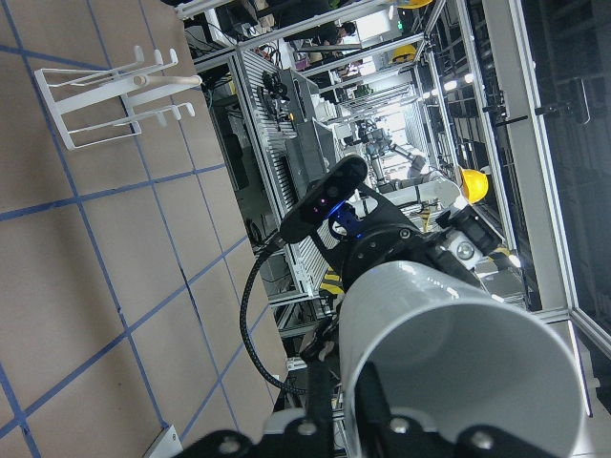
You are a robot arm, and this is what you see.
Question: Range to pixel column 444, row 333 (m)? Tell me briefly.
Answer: The camera sees pixel column 444, row 333 at a depth of 0.213 metres.

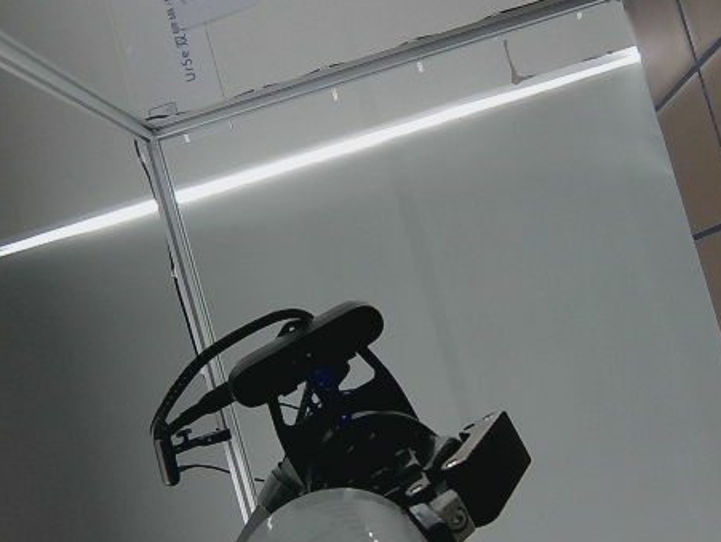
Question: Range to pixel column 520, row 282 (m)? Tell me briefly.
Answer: The camera sees pixel column 520, row 282 at a depth of 2.341 metres.

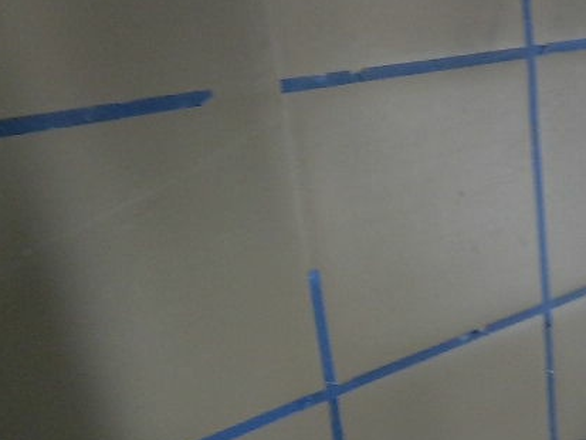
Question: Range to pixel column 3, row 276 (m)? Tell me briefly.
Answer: The camera sees pixel column 3, row 276 at a depth of 0.398 metres.

